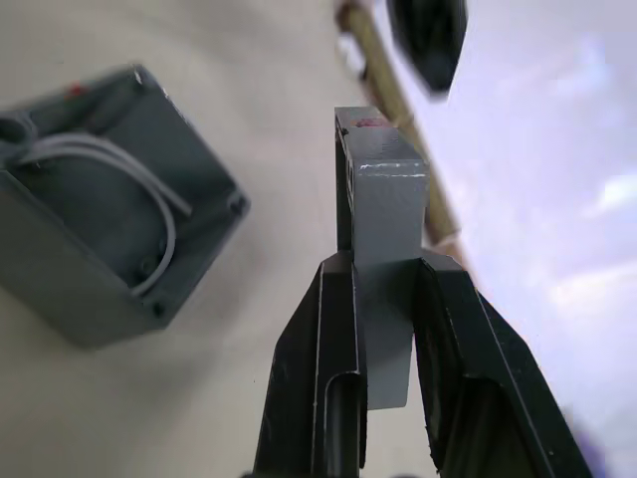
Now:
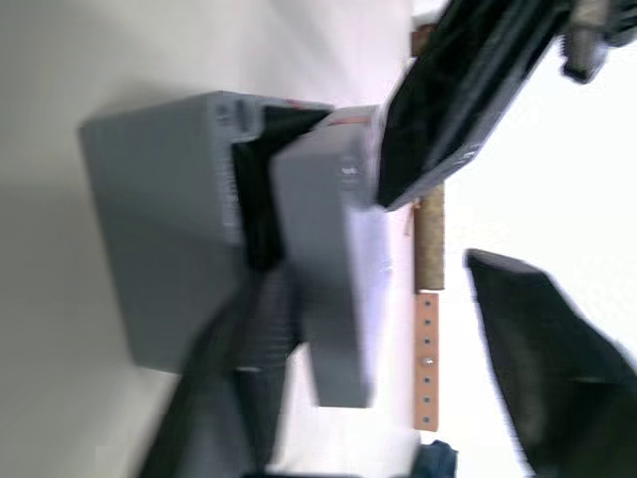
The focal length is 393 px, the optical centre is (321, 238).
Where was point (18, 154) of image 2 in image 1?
out of view
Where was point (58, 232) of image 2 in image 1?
out of view
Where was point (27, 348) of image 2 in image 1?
out of view
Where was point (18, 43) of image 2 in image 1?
out of view
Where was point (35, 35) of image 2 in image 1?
out of view
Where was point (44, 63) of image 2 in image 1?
out of view
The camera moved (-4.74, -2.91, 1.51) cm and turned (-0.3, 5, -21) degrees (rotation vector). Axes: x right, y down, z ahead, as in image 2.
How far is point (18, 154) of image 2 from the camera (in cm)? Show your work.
Same point in image 1: out of view, so can't triangulate
Depth ≈ 8.2 cm
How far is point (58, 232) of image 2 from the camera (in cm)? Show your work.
Same point in image 1: out of view, so can't triangulate
Depth ≈ 9.0 cm
